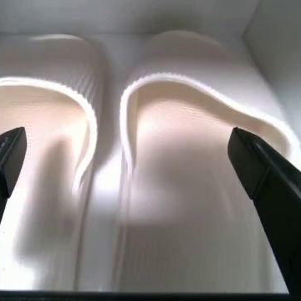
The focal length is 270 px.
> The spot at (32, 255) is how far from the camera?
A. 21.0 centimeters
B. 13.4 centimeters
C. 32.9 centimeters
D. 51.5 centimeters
B.
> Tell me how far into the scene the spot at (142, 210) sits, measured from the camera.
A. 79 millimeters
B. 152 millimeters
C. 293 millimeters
B.
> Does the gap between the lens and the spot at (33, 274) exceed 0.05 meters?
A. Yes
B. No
A.
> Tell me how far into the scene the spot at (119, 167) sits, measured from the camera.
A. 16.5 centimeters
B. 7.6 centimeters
A.
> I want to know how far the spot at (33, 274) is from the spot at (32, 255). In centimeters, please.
0.9 centimeters.
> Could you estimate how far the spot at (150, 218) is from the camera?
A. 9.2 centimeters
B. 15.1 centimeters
B.
